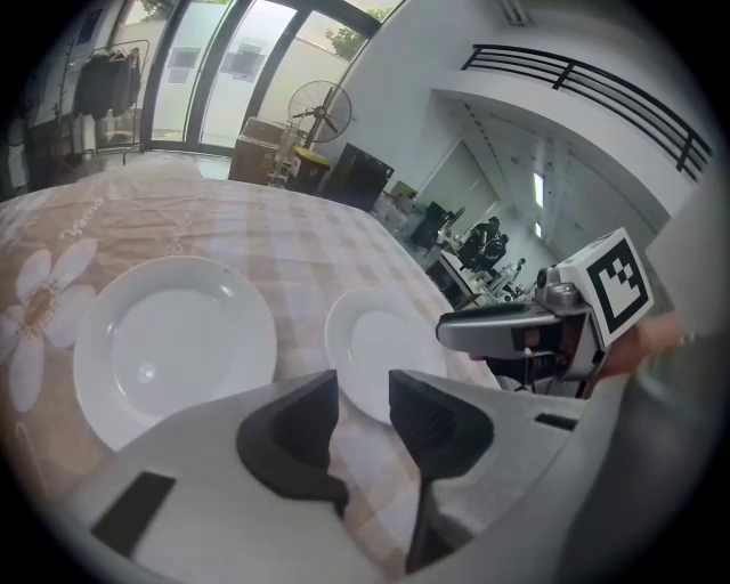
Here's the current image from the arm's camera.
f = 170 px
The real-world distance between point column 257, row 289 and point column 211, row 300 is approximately 4.3 cm.
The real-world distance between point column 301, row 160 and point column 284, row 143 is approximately 43.1 cm.
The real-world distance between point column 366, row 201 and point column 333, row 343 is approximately 250.0 cm.
